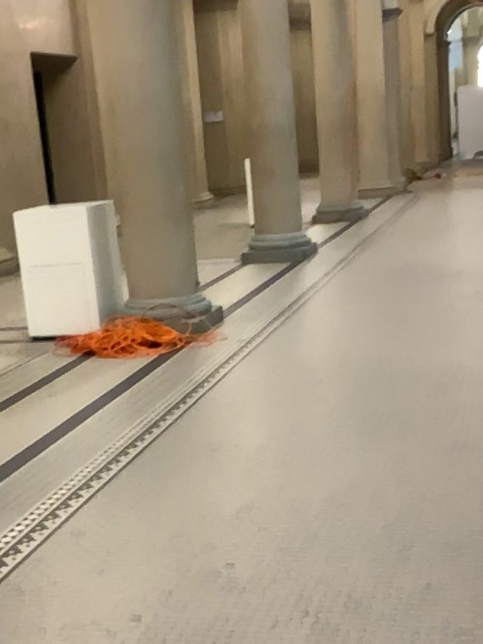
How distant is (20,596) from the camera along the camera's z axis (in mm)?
3734

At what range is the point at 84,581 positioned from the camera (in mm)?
3824

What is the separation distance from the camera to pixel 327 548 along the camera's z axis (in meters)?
3.93

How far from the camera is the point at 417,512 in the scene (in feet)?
13.8
